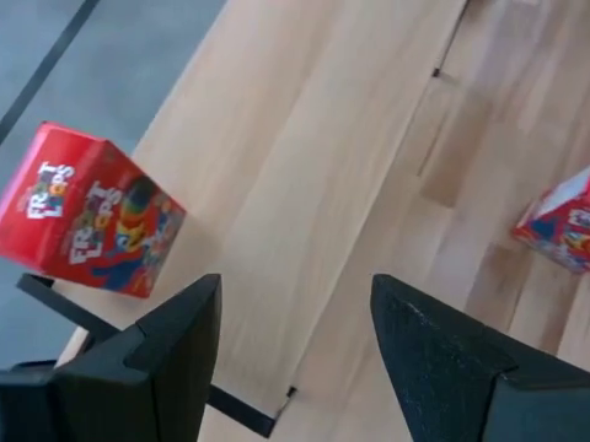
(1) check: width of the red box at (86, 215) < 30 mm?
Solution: no
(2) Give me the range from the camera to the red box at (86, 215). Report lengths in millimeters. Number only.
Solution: 200
